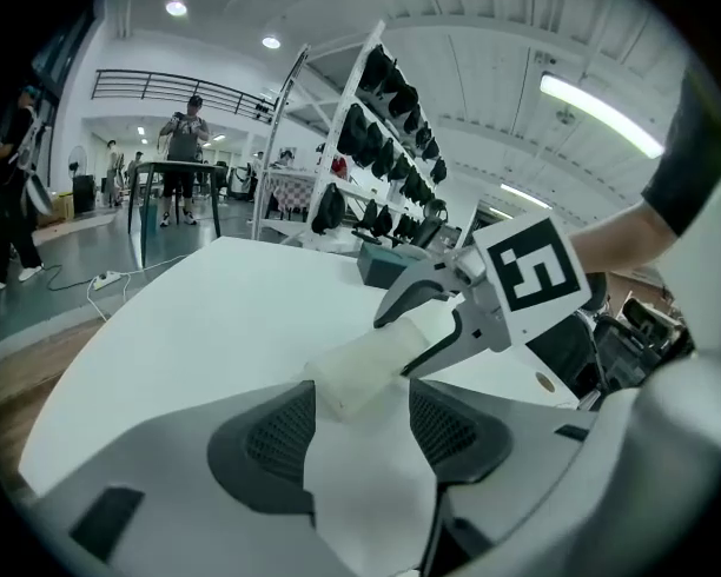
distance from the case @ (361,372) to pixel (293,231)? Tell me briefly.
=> Approximately 44.4 inches.
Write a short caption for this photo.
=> Two grippers work over a table in a large indoor room with people in the background.
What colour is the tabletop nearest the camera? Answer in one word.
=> White
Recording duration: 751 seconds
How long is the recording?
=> The recording is 751 seconds long.
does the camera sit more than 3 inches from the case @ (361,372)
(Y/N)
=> Y
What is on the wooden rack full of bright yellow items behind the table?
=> The items hanging on the rack behind the table are black, not bright yellow, and the rack's frame is white.
